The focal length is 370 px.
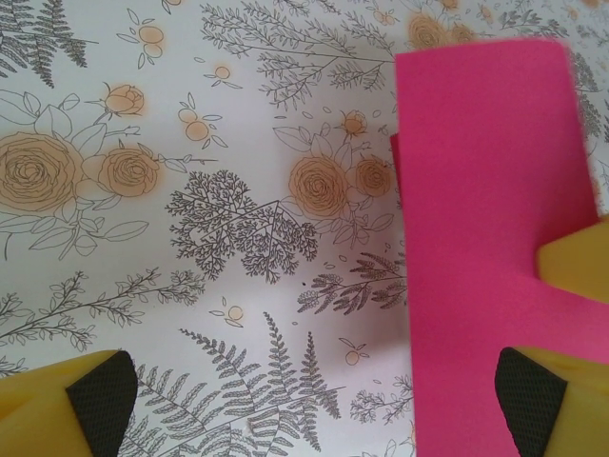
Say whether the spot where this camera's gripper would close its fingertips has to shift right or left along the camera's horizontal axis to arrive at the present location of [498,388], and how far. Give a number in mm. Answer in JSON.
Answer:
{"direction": "right", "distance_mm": 46}

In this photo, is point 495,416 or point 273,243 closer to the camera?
point 495,416

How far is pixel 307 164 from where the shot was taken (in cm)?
23.1

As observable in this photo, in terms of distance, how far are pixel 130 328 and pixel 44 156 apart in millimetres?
92

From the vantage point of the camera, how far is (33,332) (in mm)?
159

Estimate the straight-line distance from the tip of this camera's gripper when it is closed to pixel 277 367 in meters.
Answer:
0.112

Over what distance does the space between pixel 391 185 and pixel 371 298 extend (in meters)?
0.079

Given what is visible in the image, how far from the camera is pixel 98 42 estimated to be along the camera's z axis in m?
0.196

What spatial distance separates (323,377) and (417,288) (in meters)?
0.080

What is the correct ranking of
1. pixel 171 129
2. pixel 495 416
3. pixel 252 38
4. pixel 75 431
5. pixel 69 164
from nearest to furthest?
pixel 75 431 < pixel 495 416 < pixel 69 164 < pixel 171 129 < pixel 252 38

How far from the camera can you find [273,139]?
22.5cm

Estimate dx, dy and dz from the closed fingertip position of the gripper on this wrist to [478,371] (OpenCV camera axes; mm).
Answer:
(72, 27, 65)

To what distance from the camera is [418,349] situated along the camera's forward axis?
16.3 centimetres

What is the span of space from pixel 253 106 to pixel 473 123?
0.125 metres

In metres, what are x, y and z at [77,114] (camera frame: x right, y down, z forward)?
(-0.116, -0.057, 0.184)

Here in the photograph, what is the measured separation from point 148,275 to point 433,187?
5.60 inches

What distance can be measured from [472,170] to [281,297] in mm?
117

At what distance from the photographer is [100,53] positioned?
19.5 centimetres

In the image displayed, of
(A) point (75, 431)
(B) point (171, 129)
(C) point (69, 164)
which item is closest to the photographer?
(A) point (75, 431)

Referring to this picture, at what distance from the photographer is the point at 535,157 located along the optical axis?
16.2cm

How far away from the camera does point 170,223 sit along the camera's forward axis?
0.627 feet

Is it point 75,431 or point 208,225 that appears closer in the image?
point 75,431

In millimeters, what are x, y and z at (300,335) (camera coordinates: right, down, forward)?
(-4, 59, 206)

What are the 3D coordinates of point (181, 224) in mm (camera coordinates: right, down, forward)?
(-66, -3, 193)

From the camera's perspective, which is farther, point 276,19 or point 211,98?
point 276,19

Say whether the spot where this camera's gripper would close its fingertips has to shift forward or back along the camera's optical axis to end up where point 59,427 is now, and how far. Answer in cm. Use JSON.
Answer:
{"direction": "back", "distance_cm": 2.6}

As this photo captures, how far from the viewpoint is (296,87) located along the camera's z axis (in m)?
0.240
